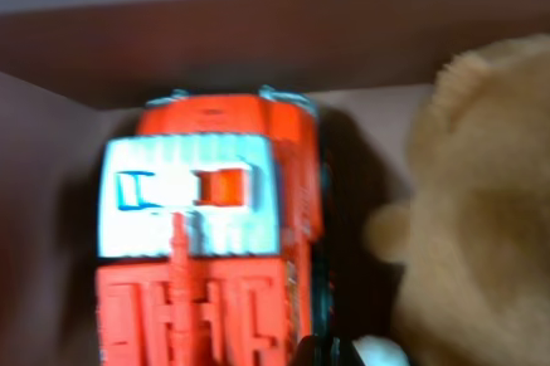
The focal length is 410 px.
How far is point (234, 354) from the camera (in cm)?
9.7
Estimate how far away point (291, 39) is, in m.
0.108
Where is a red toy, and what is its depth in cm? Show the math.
Location: (213, 284)
Edges: (99, 269), (315, 259)
Size in pixels = sqrt((315 - 99)**2 + (269 - 259)**2) = 216 px
Real size ~ 5.4 cm
Distance = focal length * real size / size in pixels = 410 * 5.4 / 216 = 10.2 cm
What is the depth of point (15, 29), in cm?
8.9
